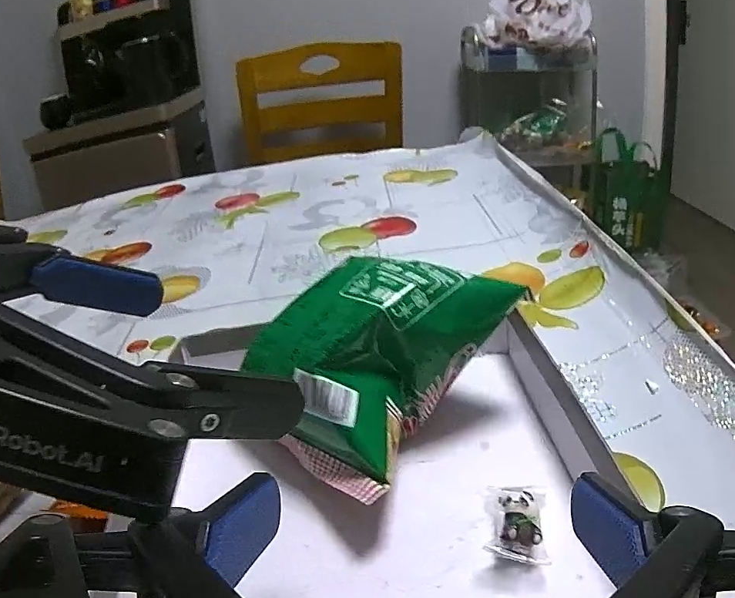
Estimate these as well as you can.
<question>For this image, determine the depth of the small panda candy seen at 519,522. Answer in metres. Number only.</question>
<answer>0.2</answer>
<question>From this vantage point, how far off is the spot at 731,51, in metres? Number only.</question>
<answer>2.0</answer>
<question>Give me the range from the camera to the spot at 710,72. Answer in metres. Number only.</question>
<answer>2.2</answer>
<question>Please determine how far apart the spot at 572,36 and the small panda candy seen at 519,522 are. Answer in metres. Number only.</question>
<answer>1.4</answer>
<question>I'd like to know how much farther the spot at 684,128 is than the spot at 456,342 from where the camera is. Answer in metres. Number only.</question>
<answer>2.3</answer>
